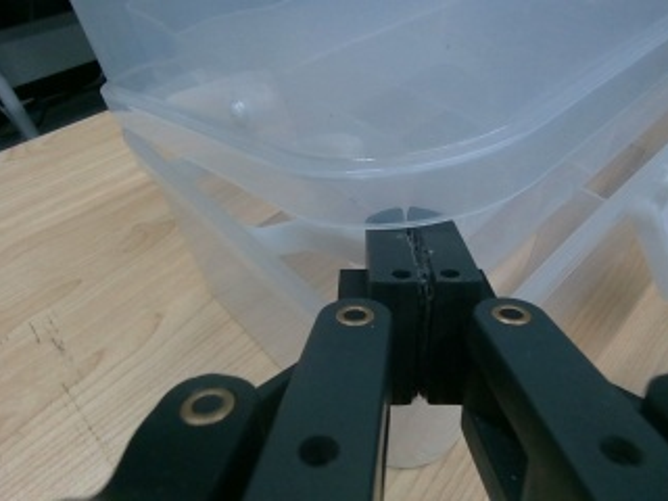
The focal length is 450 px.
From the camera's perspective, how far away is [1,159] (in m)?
0.376

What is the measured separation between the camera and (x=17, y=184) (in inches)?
13.83

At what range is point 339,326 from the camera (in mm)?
74

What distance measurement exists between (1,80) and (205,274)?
4.781 feet

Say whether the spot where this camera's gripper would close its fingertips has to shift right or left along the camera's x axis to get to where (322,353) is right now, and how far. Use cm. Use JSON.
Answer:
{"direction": "left", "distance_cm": 2.1}

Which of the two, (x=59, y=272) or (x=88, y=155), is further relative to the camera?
(x=88, y=155)

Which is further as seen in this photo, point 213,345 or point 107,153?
point 107,153

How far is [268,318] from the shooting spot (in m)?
0.212

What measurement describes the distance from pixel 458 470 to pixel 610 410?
153mm

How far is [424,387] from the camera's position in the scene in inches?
3.49

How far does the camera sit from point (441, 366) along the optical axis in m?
0.086

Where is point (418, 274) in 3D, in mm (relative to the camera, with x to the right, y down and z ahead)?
(17, 5, 88)

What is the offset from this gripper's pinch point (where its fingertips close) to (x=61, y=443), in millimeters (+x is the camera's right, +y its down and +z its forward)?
(-139, 84, 99)

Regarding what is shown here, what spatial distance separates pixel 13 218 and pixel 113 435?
0.636 ft

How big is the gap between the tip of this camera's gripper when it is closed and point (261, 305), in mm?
118

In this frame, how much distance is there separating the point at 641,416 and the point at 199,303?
0.236 m

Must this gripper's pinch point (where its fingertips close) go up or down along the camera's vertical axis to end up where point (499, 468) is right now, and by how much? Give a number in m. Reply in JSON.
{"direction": "down", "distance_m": 0.032}

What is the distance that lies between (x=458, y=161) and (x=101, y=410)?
0.671ft

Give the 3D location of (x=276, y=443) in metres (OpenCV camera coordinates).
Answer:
(-0.006, 0.022, 0.052)

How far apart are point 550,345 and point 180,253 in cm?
25.5

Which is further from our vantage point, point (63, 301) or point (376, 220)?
point (63, 301)

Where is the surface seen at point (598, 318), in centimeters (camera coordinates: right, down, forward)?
(14.1, 3.6, 23.0)

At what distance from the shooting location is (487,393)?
2.90 inches

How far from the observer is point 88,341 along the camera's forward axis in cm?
24.7

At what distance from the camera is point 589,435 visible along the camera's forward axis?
4.9cm

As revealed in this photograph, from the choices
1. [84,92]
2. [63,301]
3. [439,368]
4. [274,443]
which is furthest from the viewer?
[84,92]

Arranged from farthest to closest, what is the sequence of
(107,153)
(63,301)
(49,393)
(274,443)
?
(107,153) → (63,301) → (49,393) → (274,443)
